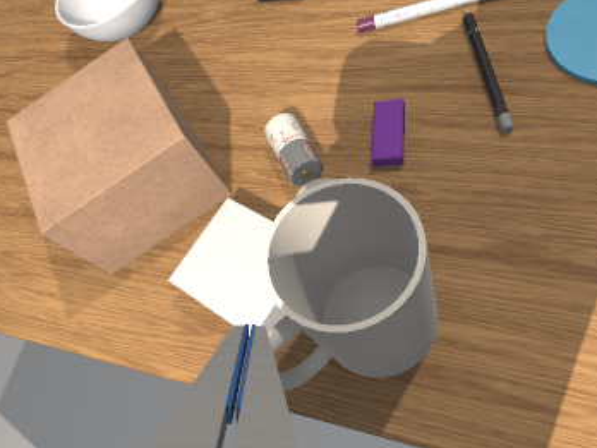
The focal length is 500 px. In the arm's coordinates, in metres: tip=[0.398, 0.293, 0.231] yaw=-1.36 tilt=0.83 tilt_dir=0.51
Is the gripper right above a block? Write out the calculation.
Block: pixel (388, 133)
Where the gripper would land, going straight down: (378, 418)
Error right in the picture ≈ 0.014 m
Error up in the picture ≈ 0.190 m
Picture right, in the arm's axes = (cos(yaw), sin(yaw)) = (cos(-1.36), sin(-1.36)) = (0.209, -0.978)
Picture up, in the arm's axes = (-sin(yaw), cos(yaw)) = (0.978, 0.209)
Move = error right × picture right + error up × picture up = 0.014 × (0.209, -0.978) + 0.190 × (0.978, 0.209) = (0.189, 0.026) m
New position = tip + move = (0.398, 0.293) + (0.189, 0.026) = (0.587, 0.319) m
Distance to move = √(0.189² + 0.026²) = 0.191 m
Lined up (within 0.02 m)? 0.191 ≥ 0.02, so no
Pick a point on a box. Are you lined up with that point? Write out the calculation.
Box: pixel (230, 268)
Where the gripper would land, going straight down: (378, 418)
Error right in the picture ≈ -0.092 m
Error up in the picture ≈ 0.092 m
Picture right, in the arm's axes = (cos(yaw), sin(yaw)) = (cos(-1.36), sin(-1.36)) = (0.209, -0.978)
Picture up, in the arm's axes = (-sin(yaw), cos(yaw)) = (0.978, 0.209)
Move = error right × picture right + error up × picture up = -0.092 × (0.209, -0.978) + 0.092 × (0.978, 0.209) = (0.071, 0.109) m
New position = tip + move = (0.398, 0.293) + (0.071, 0.109) = (0.469, 0.402) m
Distance to move = √(0.071² + 0.109²) = 0.130 m
Lined up (within 0.02 m)? 0.130 ≥ 0.02, so no
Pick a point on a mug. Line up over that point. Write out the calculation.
Mug: pixel (350, 278)
Where the gripper would land, going straight down: (378, 418)
Error right in the picture ≈ -0.014 m
Error up in the picture ≈ 0.086 m
Picture right, in the arm's axes = (cos(yaw), sin(yaw)) = (cos(-1.36), sin(-1.36)) = (0.209, -0.978)
Picture up, in the arm's axes = (-sin(yaw), cos(yaw)) = (0.978, 0.209)
Move = error right × picture right + error up × picture up = -0.014 × (0.209, -0.978) + 0.086 × (0.978, 0.209) = (0.081, 0.032) m
New position = tip + move = (0.398, 0.293) + (0.081, 0.032) = (0.479, 0.325) m
Distance to move = √(0.081² + 0.032²) = 0.087 m
Already lined up (within 0.02 m)? 0.087 ≥ 0.02, so no
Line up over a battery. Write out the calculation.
Battery: pixel (294, 150)
Where the gripper would land, going straight down: (378, 418)
Error right in the picture ≈ -0.050 m
Error up in the picture ≈ 0.177 m
Picture right, in the arm's axes = (cos(yaw), sin(yaw)) = (cos(-1.36), sin(-1.36)) = (0.209, -0.978)
Picture up, in the arm's axes = (-sin(yaw), cos(yaw)) = (0.978, 0.209)
Move = error right × picture right + error up × picture up = -0.050 × (0.209, -0.978) + 0.177 × (0.978, 0.209) = (0.163, 0.086) m
New position = tip + move = (0.398, 0.293) + (0.163, 0.086) = (0.561, 0.379) m
Distance to move = √(0.163² + 0.086²) = 0.184 m
Already lined up (within 0.02 m)? 0.184 ≥ 0.02, so no
